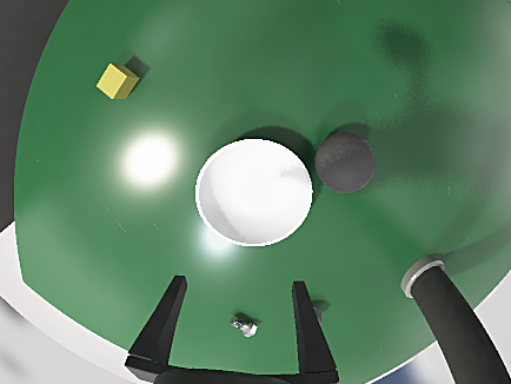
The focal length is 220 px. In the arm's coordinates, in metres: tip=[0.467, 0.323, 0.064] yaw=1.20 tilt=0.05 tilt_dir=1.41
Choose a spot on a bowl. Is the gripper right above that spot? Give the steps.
Bowl: at (253, 192)
Where the gripper would land: (243, 198)
Error right in the picture ≈ 0.011 m
Error up in the picture ≈ 0.008 m
Picture right, in the arm's axes = (cos(yaw), sin(yaw)) = (cos(1.20), sin(1.20)) = (0.362, 0.932)
Picture up, in the arm's axes = (-sin(yaw), cos(yaw)) = (-0.932, 0.362)
Move = error right · picture right + error up · picture up = 0.011 · (0.362, 0.932) + 0.008 · (-0.932, 0.362) = (-0.003, 0.013) m
Target = tip + move = (0.467, 0.323) + (-0.003, 0.013) = (0.464, 0.336) m
Length of the move = √((-0.003)² + 0.013²) = 0.013 m
Lined up (within 0.02 m)? 0.013 < 0.02, so yes
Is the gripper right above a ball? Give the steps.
Ball: at (344, 163)
Where the gripper would land: (243, 198)
Error right in the picture ≈ 0.081 m
Error up in the picture ≈ 0.056 m
Picture right, in the arm's axes = (cos(yaw), sin(yaw)) = (cos(1.20), sin(1.20)) = (0.362, 0.932)
Picture up, in the arm's axes = (-sin(yaw), cos(yaw)) = (-0.932, 0.362)
Move = error right · picture right + error up · picture up = 0.081 · (0.362, 0.932) + 0.056 · (-0.932, 0.362) = (-0.023, 0.096) m
Target = tip + move = (0.467, 0.323) + (-0.023, 0.096) = (0.444, 0.419) m
Length of the move = √((-0.023)² + 0.096²) = 0.099 m
Lined up (within 0.02 m)? 0.099 ≥ 0.02, so no
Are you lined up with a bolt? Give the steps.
Bolt: at (246, 326)
Where the gripper would land: (243, 198)
Error right in the picture ≈ 0.003 m
Error up in the picture ≈ -0.218 m
Picture right, in the arm's axes = (cos(yaw), sin(yaw)) = (cos(1.20), sin(1.20)) = (0.362, 0.932)
Picture up, in the arm's axes = (-sin(yaw), cos(yaw)) = (-0.932, 0.362)
Move = error right · picture right + error up · picture up = 0.003 · (0.362, 0.932) + (-0.218) · (-0.932, 0.362) = (0.204, -0.076) m
Target = tip + move = (0.467, 0.323) + (0.204, -0.076) = (0.671, 0.247) m
Length of the move = √(0.204² + (-0.076)²) = 0.218 m
Lined up (within 0.02 m)? 0.218 ≥ 0.02, so no
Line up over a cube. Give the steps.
Cube: at (117, 81)
Where the gripper would land: (243, 198)
Error right in the picture ≈ -0.116 m
Error up in the picture ≈ 0.129 m
Picture right, in the arm's axes = (cos(yaw), sin(yaw)) = (cos(1.20), sin(1.20)) = (0.362, 0.932)
Picture up, in the arm's axes = (-sin(yaw), cos(yaw)) = (-0.932, 0.362)
Move = error right · picture right + error up · picture up = -0.116 · (0.362, 0.932) + 0.129 · (-0.932, 0.362) = (-0.162, -0.061) m
Target = tip + move = (0.467, 0.323) + (-0.162, -0.061) = (0.305, 0.262) m
Length of the move = √((-0.162)² + (-0.061)²) = 0.173 m
Lined up to begin with (within 0.02 m)? 0.173 ≥ 0.02, so no
